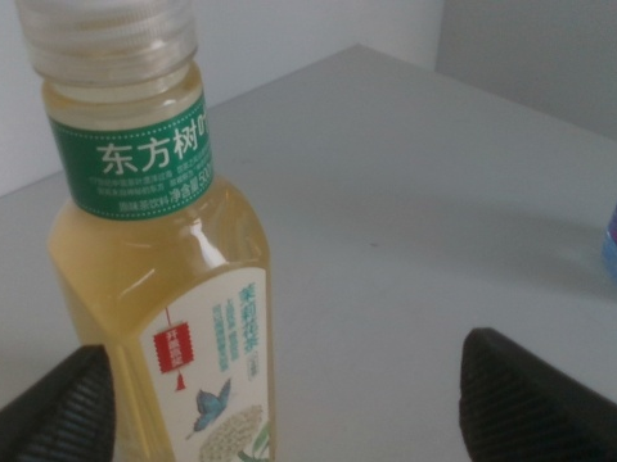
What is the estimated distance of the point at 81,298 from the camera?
0.503 ft

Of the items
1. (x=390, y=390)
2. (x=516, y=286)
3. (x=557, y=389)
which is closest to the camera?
(x=557, y=389)

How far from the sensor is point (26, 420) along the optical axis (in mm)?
84

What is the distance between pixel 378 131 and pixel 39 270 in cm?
29.9

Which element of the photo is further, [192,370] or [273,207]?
[273,207]

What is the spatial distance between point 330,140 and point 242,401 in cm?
33.3

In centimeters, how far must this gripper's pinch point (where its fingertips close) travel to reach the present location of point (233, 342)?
6.0

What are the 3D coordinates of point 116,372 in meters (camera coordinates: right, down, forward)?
(-0.055, 0.040, 0.163)

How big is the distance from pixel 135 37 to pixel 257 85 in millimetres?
420

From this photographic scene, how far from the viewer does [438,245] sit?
391 millimetres

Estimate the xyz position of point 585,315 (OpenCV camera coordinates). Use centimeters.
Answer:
(15.6, 4.8, 34.2)

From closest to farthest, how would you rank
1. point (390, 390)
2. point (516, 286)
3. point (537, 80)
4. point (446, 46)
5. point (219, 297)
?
point (219, 297) < point (390, 390) < point (516, 286) < point (537, 80) < point (446, 46)

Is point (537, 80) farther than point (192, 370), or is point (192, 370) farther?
point (537, 80)

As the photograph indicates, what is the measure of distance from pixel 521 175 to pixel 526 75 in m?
0.242

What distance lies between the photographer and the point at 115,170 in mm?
133

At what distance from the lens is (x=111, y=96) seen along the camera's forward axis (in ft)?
0.422

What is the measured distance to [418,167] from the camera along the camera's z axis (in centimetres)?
46.9

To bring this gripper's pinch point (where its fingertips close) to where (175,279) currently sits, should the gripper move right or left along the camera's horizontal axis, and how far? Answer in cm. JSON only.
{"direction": "left", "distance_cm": 3.1}

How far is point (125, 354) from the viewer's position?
15.6 centimetres

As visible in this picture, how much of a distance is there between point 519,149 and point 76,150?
16.89 inches

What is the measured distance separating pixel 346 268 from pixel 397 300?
40 millimetres

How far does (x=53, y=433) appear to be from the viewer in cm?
8.8

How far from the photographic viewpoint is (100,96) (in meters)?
0.128

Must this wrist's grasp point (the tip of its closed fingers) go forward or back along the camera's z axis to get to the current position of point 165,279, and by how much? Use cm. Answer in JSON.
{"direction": "forward", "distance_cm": 2.9}

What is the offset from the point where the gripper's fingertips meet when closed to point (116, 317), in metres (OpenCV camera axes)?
(-0.046, -0.008, 0.030)

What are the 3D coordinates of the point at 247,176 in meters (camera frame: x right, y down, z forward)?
(-0.048, -0.043, 0.455)

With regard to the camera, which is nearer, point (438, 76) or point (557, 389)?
point (557, 389)
